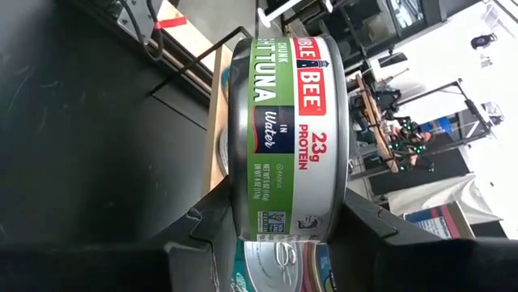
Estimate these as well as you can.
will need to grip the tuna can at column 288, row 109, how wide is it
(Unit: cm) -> 3
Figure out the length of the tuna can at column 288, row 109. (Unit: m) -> 0.07
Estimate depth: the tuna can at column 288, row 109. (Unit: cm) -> 7
